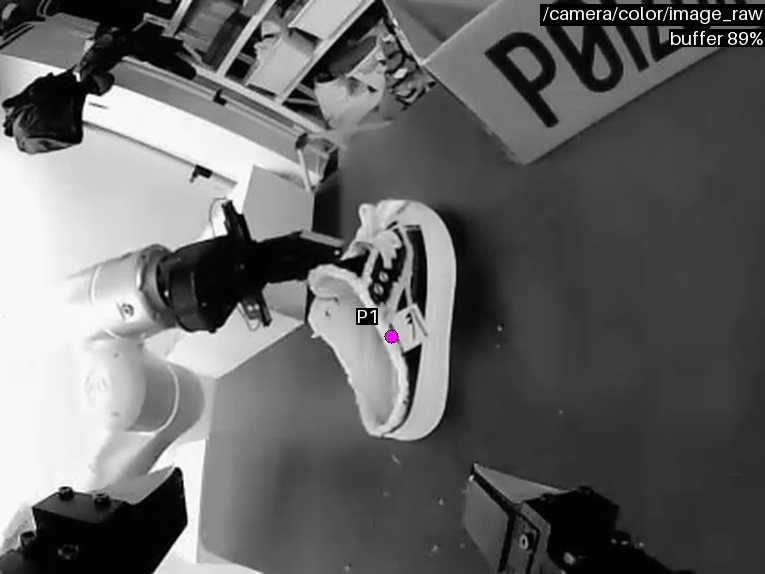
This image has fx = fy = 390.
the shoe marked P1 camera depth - 12.6in.
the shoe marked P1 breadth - 5.6in.
